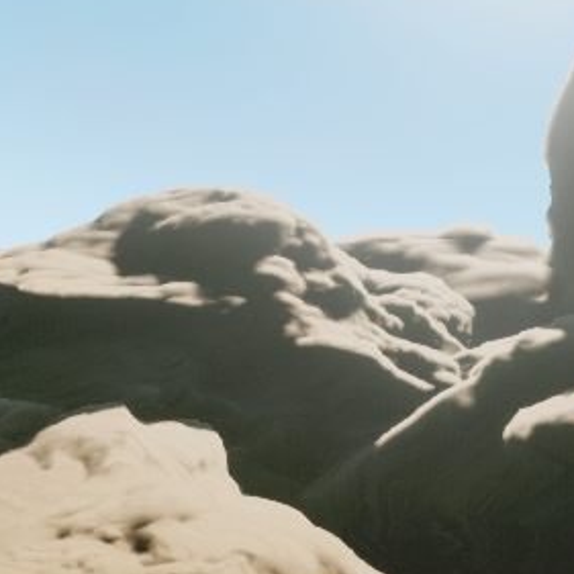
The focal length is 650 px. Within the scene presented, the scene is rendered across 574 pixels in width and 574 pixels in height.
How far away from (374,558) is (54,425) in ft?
71.0

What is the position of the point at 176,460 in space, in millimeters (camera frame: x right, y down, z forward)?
(-4893, 7746, 28149)

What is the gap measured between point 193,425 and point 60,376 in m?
11.1

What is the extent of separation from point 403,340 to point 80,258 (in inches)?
1002

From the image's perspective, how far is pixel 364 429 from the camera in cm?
4849

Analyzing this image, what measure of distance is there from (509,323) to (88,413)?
167 ft

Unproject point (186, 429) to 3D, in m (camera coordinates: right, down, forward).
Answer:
(-4.91, 7.07, 31.19)

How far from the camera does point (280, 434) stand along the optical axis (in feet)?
159

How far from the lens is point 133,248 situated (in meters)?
42.5

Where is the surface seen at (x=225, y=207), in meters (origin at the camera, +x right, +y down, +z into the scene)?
(-4.27, -5.23, 45.12)

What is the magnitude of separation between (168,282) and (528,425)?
2101 centimetres

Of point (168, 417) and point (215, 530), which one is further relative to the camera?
point (168, 417)

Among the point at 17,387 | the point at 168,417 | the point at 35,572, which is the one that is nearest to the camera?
the point at 35,572

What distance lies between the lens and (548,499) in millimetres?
30247

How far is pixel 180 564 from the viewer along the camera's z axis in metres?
18.7

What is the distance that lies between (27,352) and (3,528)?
58.1 ft

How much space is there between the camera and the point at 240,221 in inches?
1742

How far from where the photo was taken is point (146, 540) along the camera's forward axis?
789 inches

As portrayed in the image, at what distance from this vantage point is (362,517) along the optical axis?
38724 mm

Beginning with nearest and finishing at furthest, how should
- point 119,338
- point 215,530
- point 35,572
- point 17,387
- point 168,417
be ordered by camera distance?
1. point 35,572
2. point 215,530
3. point 119,338
4. point 17,387
5. point 168,417

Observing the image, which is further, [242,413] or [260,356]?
[242,413]

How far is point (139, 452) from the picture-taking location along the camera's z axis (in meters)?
26.1
